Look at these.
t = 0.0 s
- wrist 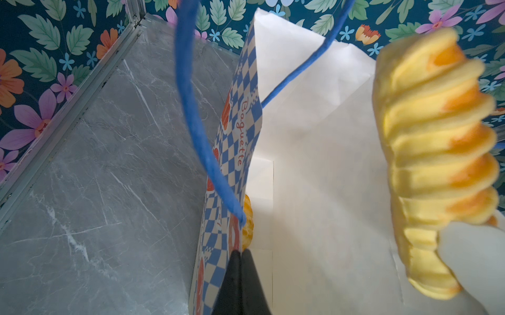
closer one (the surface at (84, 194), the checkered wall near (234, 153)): The checkered wall near (234, 153)
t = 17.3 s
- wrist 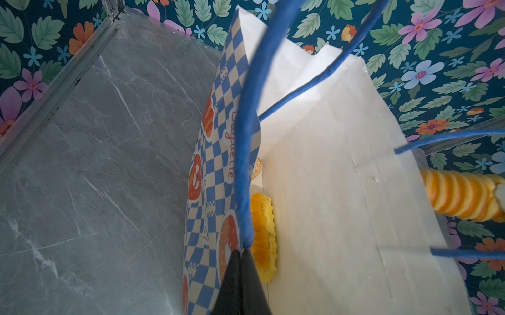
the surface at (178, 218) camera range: 32.5 centimetres
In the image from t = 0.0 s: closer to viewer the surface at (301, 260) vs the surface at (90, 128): The surface at (301, 260)
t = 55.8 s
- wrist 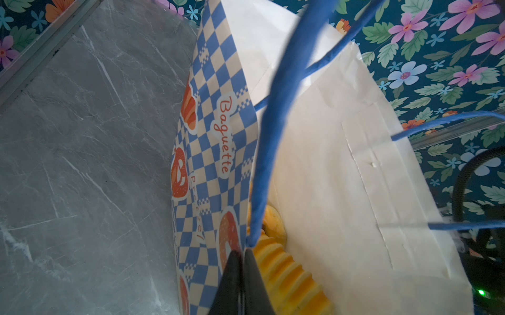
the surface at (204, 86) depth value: 14.3 centimetres
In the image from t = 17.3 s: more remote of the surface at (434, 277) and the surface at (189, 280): The surface at (189, 280)
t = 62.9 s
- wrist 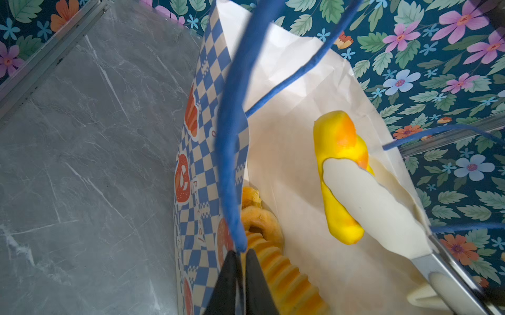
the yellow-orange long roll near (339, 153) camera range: 14.5 centimetres
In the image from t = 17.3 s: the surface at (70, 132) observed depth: 31.7 centimetres
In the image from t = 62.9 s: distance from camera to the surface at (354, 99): 18.7 centimetres
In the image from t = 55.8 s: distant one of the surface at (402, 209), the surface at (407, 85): The surface at (407, 85)
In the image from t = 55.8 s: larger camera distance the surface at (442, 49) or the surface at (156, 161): The surface at (442, 49)
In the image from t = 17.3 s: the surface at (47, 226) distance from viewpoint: 26.3 centimetres
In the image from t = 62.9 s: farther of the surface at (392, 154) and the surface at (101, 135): The surface at (101, 135)
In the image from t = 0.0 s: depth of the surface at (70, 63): 37.8 centimetres
